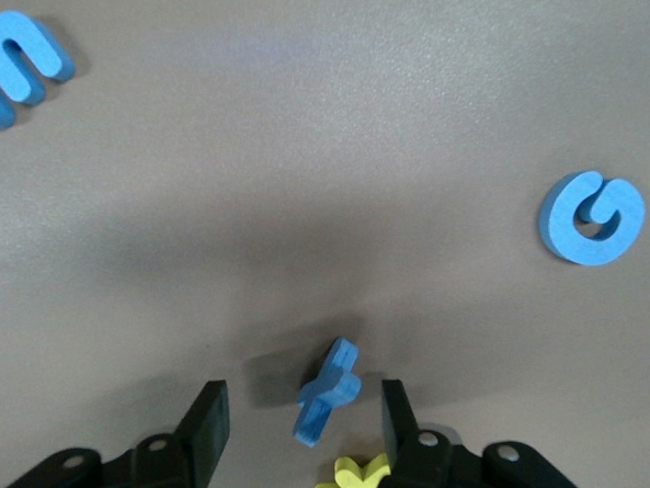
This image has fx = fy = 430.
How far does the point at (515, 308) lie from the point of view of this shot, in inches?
About 6.1 inches

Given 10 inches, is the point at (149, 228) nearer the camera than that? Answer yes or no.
Yes

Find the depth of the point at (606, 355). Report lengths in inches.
About 6.2 inches

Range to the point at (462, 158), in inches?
About 5.7 inches

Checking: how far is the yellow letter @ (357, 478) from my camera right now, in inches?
About 6.3 inches

